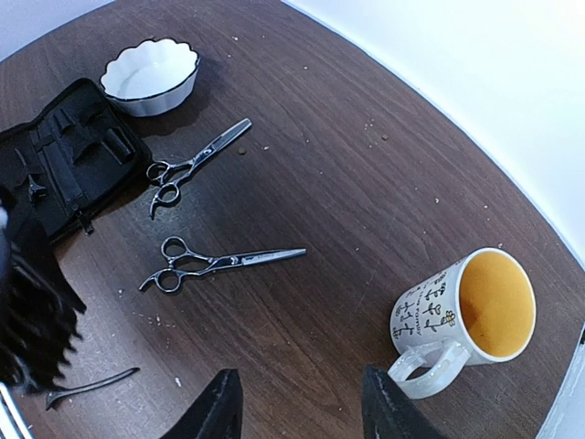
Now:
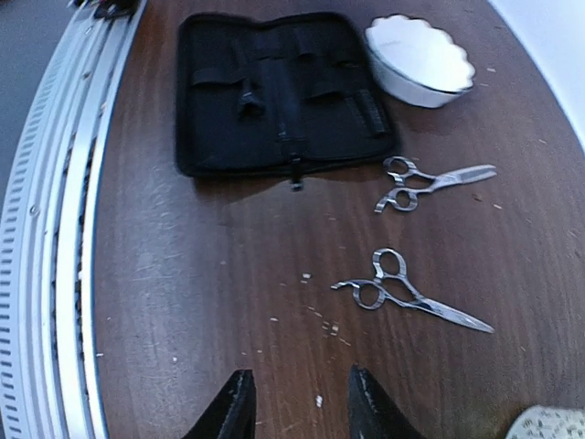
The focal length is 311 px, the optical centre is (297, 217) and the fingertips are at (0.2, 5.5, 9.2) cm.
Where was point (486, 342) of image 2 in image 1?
[306, 263]
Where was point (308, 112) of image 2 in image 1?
[79, 171]
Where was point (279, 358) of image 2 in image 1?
[132, 363]
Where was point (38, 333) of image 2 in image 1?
out of view
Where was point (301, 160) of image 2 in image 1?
[82, 211]
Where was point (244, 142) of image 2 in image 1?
[43, 220]
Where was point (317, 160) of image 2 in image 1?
[92, 204]
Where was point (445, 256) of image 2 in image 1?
[226, 215]
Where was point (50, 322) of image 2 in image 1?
out of view
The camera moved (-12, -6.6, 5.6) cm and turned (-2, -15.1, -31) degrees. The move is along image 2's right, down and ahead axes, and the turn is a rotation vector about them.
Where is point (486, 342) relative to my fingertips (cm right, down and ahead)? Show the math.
Same point in image 1: (306, 263)
Lens distortion: too large to triangulate
Depth by eye ~ 24.7 cm
Right of the camera ~ 18.5 cm
Down from the camera ~ 12.2 cm
From the fingertips = (right, down, depth) - fingertips = (18.5, 12.2, 24.7) - (0.2, 5.5, 9.2) = (18.3, 6.7, 15.5) cm
Between the fingers? no
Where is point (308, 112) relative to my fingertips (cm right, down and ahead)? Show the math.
Same point in image 1: (79, 171)
Lens distortion: too large to triangulate
Depth by eye ~ 29.4 cm
Right of the camera ~ 1.1 cm
Down from the camera ~ -10.3 cm
From the fingertips = (right, down, depth) - fingertips = (1.1, -10.3, 29.4) - (0.2, 5.5, 9.2) = (0.9, -15.8, 20.2) cm
Between the fingers? no
